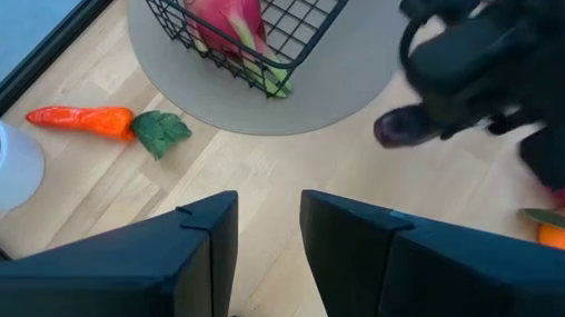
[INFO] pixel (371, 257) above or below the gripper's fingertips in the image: below
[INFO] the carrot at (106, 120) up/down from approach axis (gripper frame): 0.053 metres down
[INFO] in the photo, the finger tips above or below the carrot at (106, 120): below
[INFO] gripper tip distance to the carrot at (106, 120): 0.345 metres
